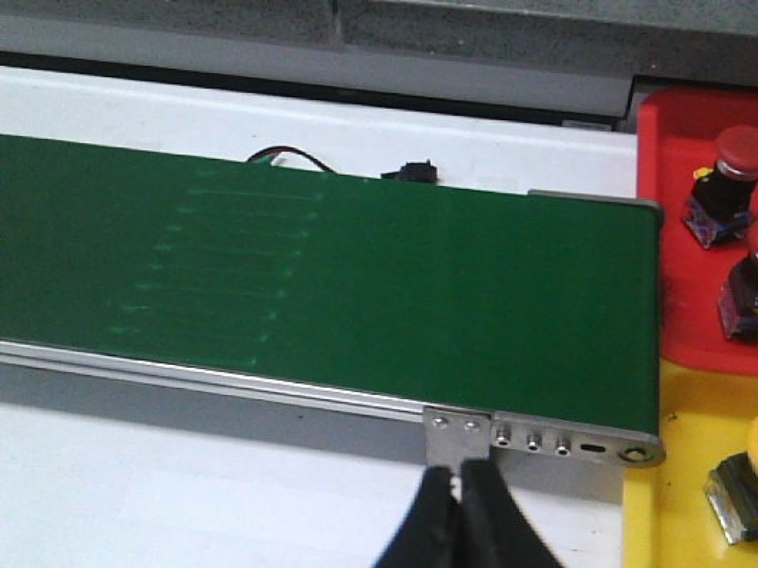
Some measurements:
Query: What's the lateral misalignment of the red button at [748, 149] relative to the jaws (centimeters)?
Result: Right by 16.9 cm
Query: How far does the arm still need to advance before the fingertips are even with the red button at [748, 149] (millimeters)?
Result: 333 mm
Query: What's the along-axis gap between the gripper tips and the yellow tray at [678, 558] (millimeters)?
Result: 194 mm
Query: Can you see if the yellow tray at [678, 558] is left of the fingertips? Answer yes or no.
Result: No
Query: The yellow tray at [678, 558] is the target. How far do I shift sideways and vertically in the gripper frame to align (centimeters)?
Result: Right by 10.8 cm / down by 16.1 cm
